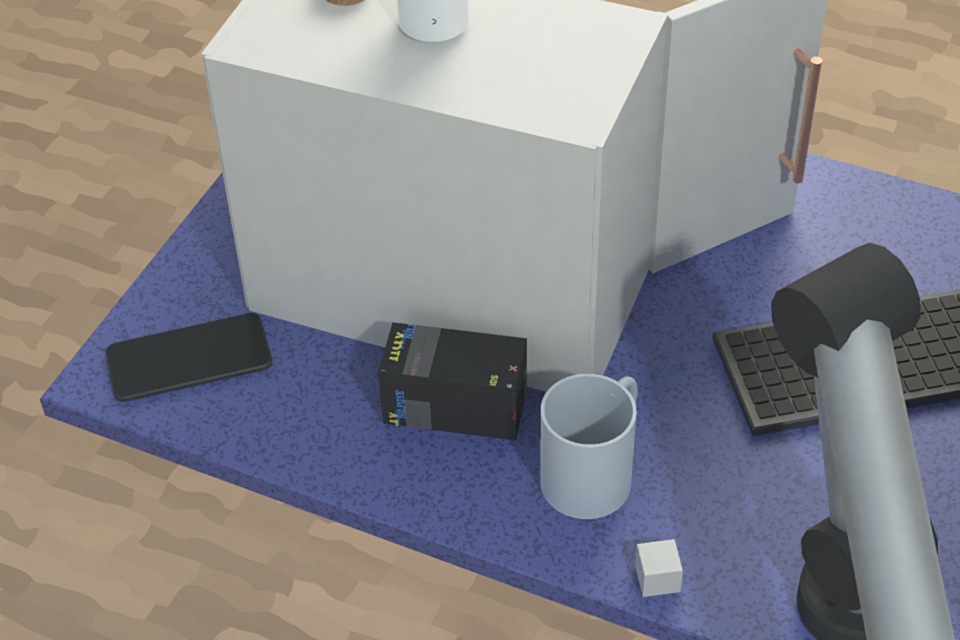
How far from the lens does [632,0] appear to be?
347.2 centimetres

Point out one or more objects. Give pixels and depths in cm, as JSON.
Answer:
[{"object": "phone", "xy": [188, 357], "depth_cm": 172.2}, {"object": "box", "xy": [453, 380], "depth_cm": 160.2}]

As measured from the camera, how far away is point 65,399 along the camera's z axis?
1699 mm

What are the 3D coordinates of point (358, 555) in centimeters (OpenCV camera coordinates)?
(-18.3, 35.4, 256.5)

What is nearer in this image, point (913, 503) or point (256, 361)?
point (913, 503)

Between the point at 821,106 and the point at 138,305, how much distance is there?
181.0cm

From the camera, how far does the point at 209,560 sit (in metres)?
2.564

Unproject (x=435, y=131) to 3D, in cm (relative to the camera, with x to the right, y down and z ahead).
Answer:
(-3.9, -16.5, 149.0)

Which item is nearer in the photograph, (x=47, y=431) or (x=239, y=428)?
(x=239, y=428)

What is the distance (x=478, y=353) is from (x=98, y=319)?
143.5 centimetres

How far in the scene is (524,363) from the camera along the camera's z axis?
1643mm

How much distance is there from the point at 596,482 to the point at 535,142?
0.318m

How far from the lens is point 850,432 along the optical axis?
124.6cm

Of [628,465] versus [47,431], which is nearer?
[628,465]

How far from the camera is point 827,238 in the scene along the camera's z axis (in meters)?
1.829

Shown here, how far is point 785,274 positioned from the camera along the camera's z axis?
179.4 cm

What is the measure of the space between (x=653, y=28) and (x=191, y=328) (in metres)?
0.567

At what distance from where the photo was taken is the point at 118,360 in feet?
5.648
